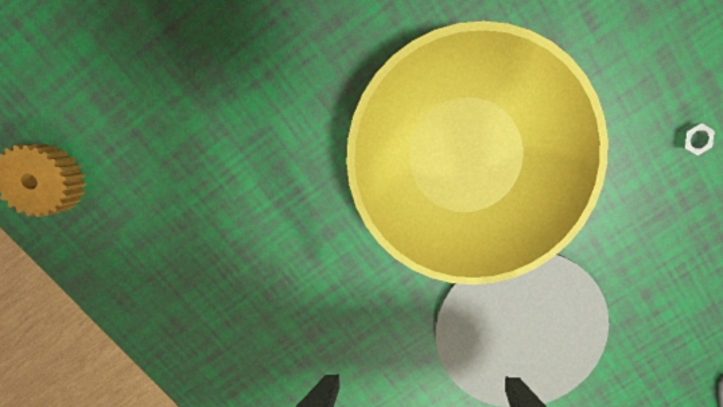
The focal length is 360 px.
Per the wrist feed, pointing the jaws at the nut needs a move up.
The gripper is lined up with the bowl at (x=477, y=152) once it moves 1.0 inches right and 3.9 inches up.
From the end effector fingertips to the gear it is 7.6 inches.
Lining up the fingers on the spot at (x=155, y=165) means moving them 5.0 inches left and 3.6 inches up.
